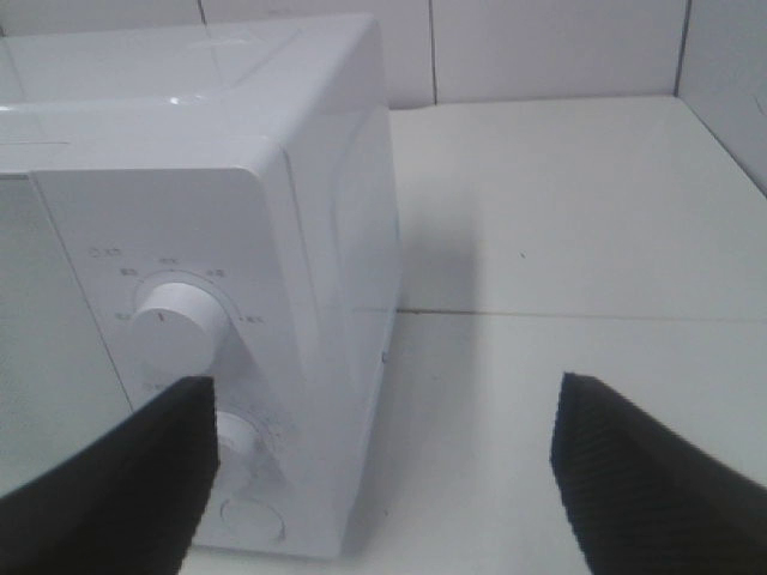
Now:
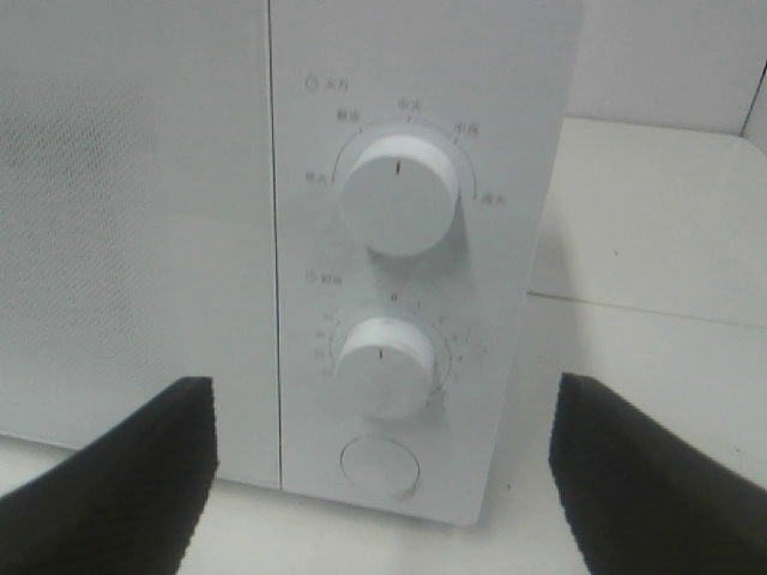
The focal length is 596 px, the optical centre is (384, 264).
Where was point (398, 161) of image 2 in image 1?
[159, 312]
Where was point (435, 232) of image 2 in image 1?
[206, 357]
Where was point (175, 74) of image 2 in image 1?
out of view
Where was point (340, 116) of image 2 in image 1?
[123, 273]
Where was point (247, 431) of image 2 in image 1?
hidden
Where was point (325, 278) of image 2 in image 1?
[156, 387]
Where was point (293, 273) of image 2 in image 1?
[131, 385]
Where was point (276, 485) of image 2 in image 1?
hidden
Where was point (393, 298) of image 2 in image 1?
hidden
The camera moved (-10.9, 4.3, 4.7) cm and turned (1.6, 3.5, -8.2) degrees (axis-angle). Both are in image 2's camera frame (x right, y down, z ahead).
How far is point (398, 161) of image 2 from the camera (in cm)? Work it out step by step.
Match in image 1: (159, 312)
Lens distortion: small
Without the rotation = (159, 312) rotated by (-1.6, -3.5, 8.2) degrees = (110, 294)
Parallax in x = 110 - 398 = -288 px
Pixels from centre = 110 - 384 = -274 px
Depth = (focal length × move right - pixels from centre × move ahead) / parallax = (596 × (-10.9) - (-274) × 4.7) / (-288) = (-6496.4 - (-1287.8)) / (-288) = -5208.6 / (-288) = 18.1 cm
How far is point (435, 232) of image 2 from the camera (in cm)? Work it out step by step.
Match in image 1: (206, 357)
Lens distortion: small
Without the rotation = (206, 357) rotated by (-1.6, -3.5, 8.2) degrees = (152, 347)
Parallax in x = 152 - 435 = -283 px
Pixels from centre = 152 - 384 = -232 px
Depth = (focal length × move right - pixels from centre × move ahead) / parallax = (596 × (-10.9) - (-232) × 4.7) / (-283) = (-6496.4 - (-1090.4)) / (-283) = -5406 / (-283) = 19.1 cm
